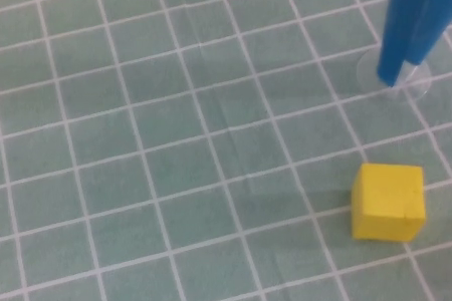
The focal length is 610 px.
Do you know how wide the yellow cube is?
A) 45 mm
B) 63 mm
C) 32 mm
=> A)
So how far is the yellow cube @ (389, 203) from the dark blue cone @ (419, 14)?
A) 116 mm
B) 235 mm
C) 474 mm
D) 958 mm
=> A)
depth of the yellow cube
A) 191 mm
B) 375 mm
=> B)
